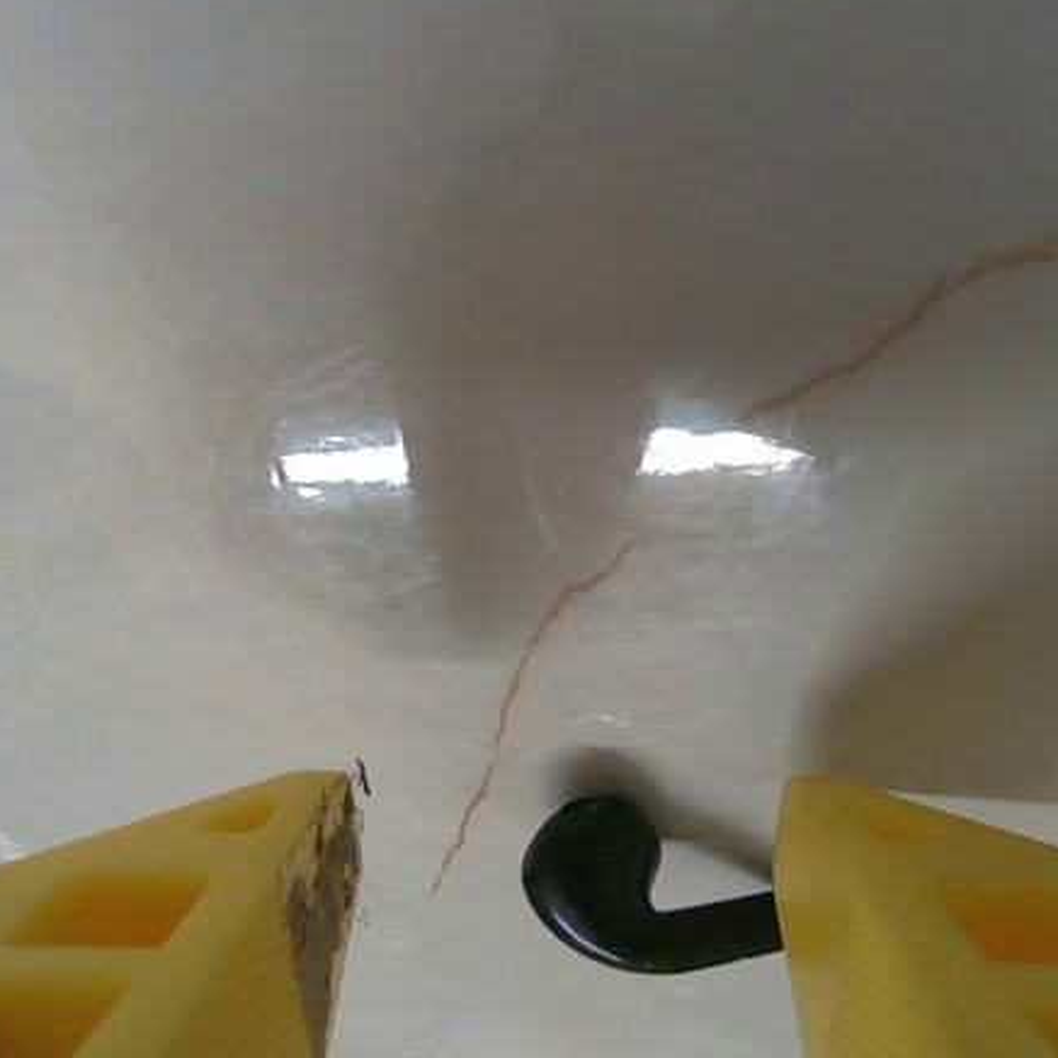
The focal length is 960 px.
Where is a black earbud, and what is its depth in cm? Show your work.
Location: (588, 874)
Edge pixels: (536, 833), (732, 959)
Apparent size = √((732 − 536)² + (959 − 833)²) = 233 px
Actual size ≈ 2.5 cm
Distance = focal length × actual size / apparent size = 960 × 2.5 / 233 = 10.3 cm
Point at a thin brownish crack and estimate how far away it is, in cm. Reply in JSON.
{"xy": [598, 578], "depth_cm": 8.9}
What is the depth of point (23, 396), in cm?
9.4
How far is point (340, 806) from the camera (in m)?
0.088
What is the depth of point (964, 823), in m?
0.078
